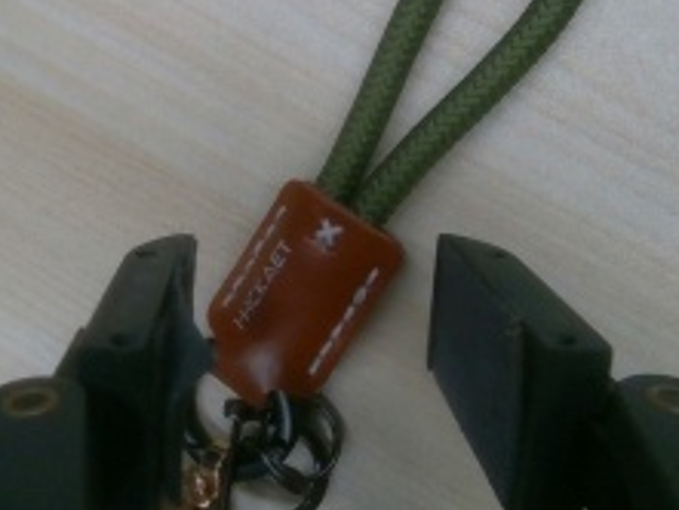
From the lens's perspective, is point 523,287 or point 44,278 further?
point 44,278

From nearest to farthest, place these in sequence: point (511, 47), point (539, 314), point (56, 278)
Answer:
1. point (539, 314)
2. point (511, 47)
3. point (56, 278)

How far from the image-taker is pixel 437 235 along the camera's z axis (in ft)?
0.400

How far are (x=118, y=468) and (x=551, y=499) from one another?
1.90 inches

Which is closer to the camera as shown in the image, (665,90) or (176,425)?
(176,425)

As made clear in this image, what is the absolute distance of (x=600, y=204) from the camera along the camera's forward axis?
0.121 meters

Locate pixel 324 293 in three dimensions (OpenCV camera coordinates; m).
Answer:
(-0.003, 0.007, 0.119)

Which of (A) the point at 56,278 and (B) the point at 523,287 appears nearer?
(B) the point at 523,287

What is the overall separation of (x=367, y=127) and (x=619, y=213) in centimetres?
4.5

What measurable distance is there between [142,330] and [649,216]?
0.089 meters

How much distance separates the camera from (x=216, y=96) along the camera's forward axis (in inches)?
5.03

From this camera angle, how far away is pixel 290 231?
0.119 m

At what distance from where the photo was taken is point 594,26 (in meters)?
0.118

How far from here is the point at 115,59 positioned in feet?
0.425

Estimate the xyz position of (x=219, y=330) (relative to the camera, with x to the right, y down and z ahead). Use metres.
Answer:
(-0.023, 0.014, 0.123)

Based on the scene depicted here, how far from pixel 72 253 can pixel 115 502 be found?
0.075 metres

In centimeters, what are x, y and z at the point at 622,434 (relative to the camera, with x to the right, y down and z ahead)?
(2.7, 1.8, 7.0)

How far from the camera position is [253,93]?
12.7cm

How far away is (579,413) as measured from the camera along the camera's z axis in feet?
0.245

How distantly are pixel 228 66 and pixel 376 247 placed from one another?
4.6 cm

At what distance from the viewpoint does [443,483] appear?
129 millimetres

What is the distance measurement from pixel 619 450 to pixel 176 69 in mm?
101

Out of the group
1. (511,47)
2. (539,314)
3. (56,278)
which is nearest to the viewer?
(539,314)
